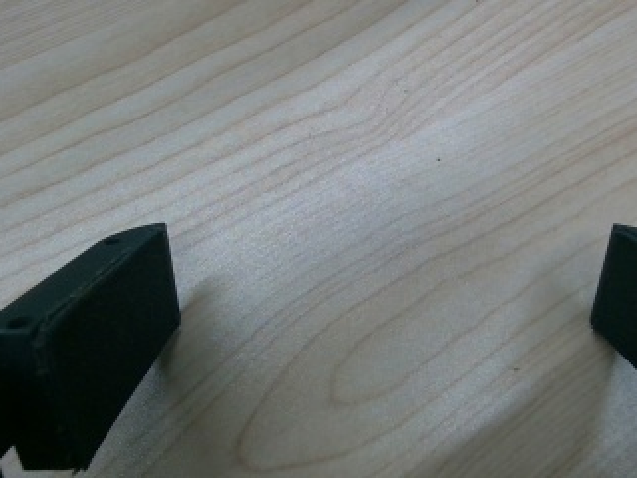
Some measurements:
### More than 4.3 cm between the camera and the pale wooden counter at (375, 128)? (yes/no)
Yes.

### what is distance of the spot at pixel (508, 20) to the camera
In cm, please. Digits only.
6.9

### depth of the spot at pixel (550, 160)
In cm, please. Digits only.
5.8

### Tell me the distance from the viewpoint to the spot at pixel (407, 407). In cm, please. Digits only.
4.6

